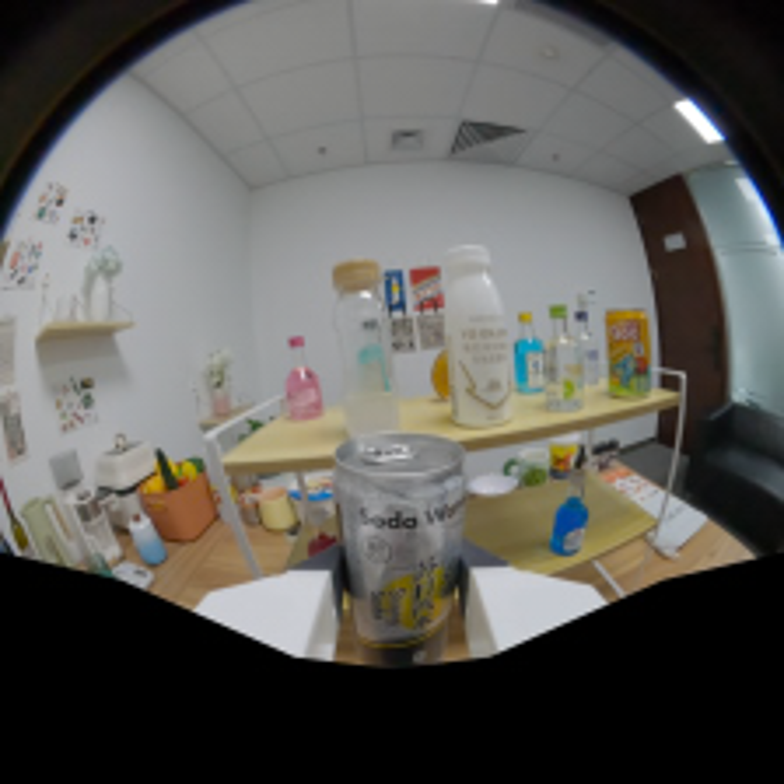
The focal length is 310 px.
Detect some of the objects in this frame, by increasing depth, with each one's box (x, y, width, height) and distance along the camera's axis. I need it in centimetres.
- clear bottle with lid: [444, 245, 70, 182], 22.4 cm
- clear bottle with lid: [332, 259, 67, 179], 23.2 cm
- orange snack canister: [606, 308, 45, 91], 23.2 cm
- clear glass bottle: [546, 304, 38, 109], 23.8 cm
- blue plastic bottle: [550, 448, 38, 108], 26.1 cm
- clear glass bottle: [574, 308, 24, 77], 33.1 cm
- clear glass bottle: [514, 312, 32, 84], 33.1 cm
- pink glass bottle: [287, 336, 35, 84], 33.7 cm
- orange basket: [140, 472, 77, 70], 56.4 cm
- white bowl: [469, 472, 49, 25], 71.4 cm

